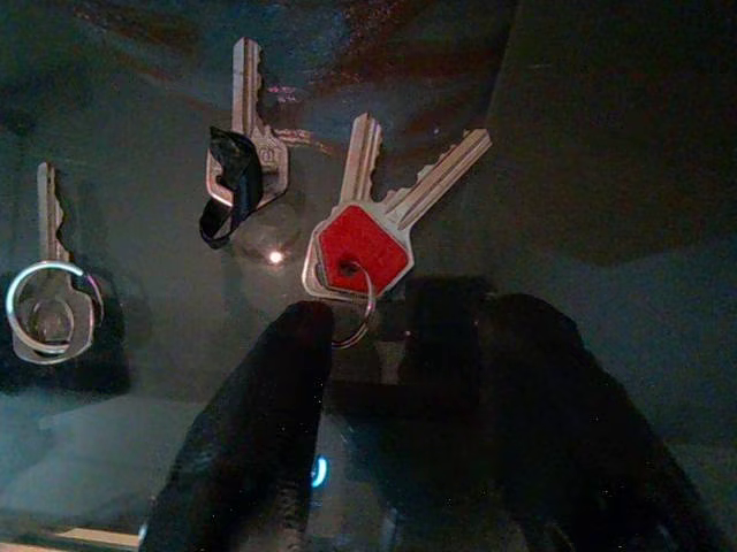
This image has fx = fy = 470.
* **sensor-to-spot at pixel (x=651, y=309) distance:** 11.9 cm
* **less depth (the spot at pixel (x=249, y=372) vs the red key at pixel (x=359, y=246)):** the spot at pixel (x=249, y=372)
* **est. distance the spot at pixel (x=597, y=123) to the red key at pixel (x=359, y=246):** 7.0 cm
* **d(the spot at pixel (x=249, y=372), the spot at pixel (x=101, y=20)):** 11.5 cm
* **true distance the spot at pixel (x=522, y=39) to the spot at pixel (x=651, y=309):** 7.8 cm
